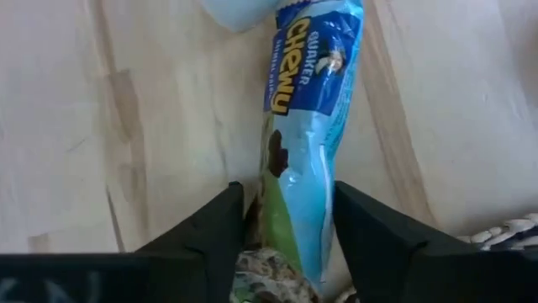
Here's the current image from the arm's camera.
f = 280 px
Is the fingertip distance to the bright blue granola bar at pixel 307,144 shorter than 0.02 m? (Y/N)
N
